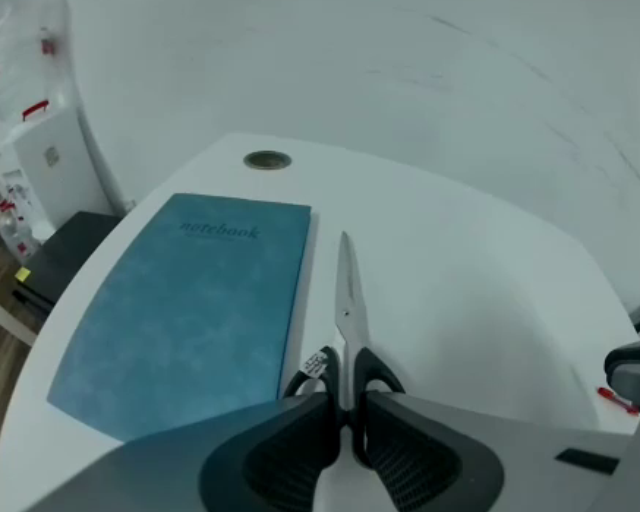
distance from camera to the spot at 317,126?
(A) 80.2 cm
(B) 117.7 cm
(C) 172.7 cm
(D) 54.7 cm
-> D
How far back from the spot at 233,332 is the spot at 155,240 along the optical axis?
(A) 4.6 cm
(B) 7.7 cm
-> A
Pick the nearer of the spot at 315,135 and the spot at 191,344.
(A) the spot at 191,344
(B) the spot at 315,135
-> A
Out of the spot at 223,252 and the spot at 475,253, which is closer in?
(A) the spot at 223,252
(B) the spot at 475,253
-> A
